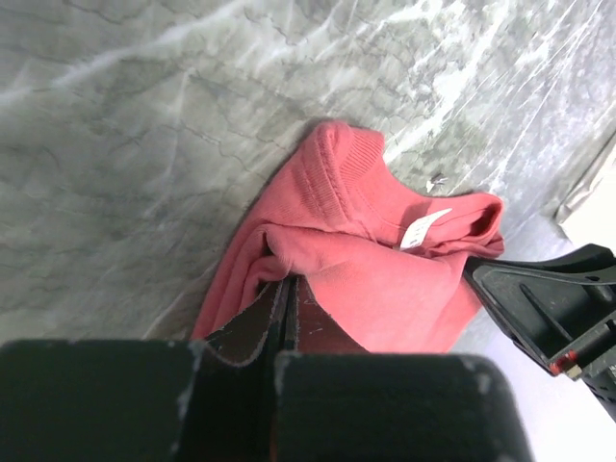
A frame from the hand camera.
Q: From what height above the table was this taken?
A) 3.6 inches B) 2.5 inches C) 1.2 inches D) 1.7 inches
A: A) 3.6 inches
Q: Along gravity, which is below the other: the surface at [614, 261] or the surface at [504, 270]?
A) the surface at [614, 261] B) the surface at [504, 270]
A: B) the surface at [504, 270]
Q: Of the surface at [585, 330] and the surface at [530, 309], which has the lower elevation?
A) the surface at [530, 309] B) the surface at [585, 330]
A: A) the surface at [530, 309]
